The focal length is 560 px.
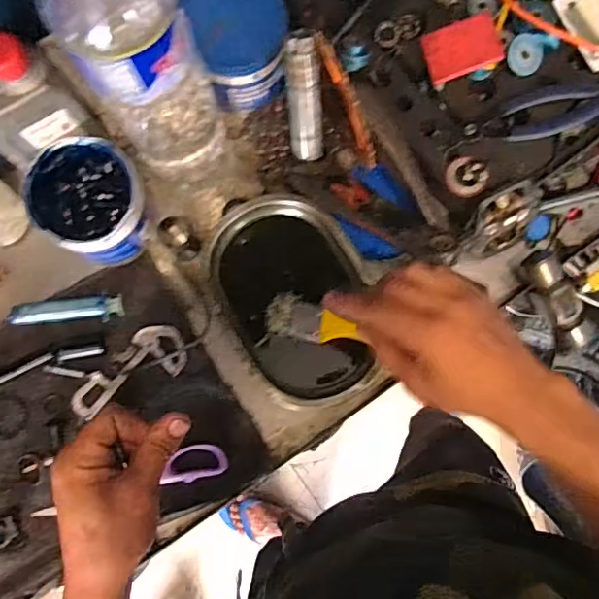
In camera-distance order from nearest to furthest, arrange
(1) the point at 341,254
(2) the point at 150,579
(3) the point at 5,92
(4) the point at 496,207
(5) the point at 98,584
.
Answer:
(5) the point at 98,584 < (3) the point at 5,92 < (4) the point at 496,207 < (1) the point at 341,254 < (2) the point at 150,579

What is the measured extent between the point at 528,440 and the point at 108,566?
0.30 meters

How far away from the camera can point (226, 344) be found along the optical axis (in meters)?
0.57

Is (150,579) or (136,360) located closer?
(136,360)

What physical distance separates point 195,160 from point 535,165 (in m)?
0.35

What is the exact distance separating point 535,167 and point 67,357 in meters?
0.50

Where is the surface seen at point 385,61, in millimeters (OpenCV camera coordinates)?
(89, -243, 584)

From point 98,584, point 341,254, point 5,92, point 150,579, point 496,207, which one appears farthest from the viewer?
point 150,579

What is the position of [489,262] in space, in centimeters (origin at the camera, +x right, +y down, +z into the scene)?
(20.2, -3.9, 58.5)

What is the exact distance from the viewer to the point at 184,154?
1.969ft

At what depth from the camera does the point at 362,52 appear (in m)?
0.57

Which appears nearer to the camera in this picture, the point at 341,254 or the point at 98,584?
the point at 98,584

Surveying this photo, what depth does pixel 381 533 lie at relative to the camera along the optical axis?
42.0 cm

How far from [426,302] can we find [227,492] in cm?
30.6

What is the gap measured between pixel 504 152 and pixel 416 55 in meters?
0.14

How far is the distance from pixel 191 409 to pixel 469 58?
45.0 cm

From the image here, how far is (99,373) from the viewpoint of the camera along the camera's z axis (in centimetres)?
58.0

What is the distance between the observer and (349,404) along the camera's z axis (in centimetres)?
56.1

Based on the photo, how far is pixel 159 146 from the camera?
58.9cm

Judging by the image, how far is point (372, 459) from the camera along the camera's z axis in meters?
1.37

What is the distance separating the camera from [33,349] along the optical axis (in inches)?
22.95

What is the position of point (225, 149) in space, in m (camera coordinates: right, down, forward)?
(-0.080, -0.162, 0.624)
